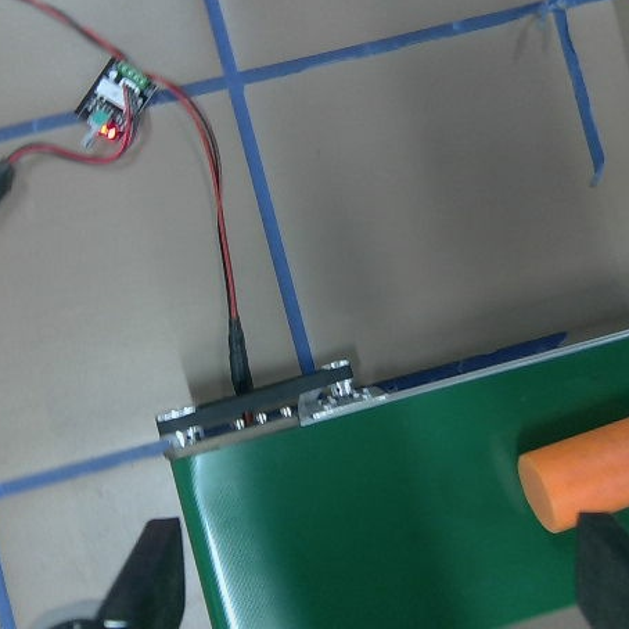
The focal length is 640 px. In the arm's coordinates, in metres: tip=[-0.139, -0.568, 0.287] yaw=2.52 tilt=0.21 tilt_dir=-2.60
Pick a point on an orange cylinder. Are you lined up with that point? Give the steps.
Orange cylinder: at (622, 463)
Spot straight below the gripper: (318, 425)
Offset right in the image: about 0.170 m
Offset up in the image: about -0.022 m
Image right, in the arm's axes = (cos(yaw), sin(yaw)) = (cos(2.52), sin(2.52)) = (-0.813, 0.582)
Image up, in the arm's axes = (-sin(yaw), cos(yaw)) = (-0.582, -0.813)
Move = offset right * image right + offset up * image up = 0.170 * (-0.813, 0.582) + (-0.022) * (-0.582, -0.813) = (-0.125, 0.117) m
New position = tip + move = (-0.139, -0.568) + (-0.125, 0.117) = (-0.264, -0.451) m
Distance to move = sqrt((-0.125)^2 + 0.117^2) = 0.171 m
Lined up (within 0.02 m)? 0.171 >= 0.02, so no
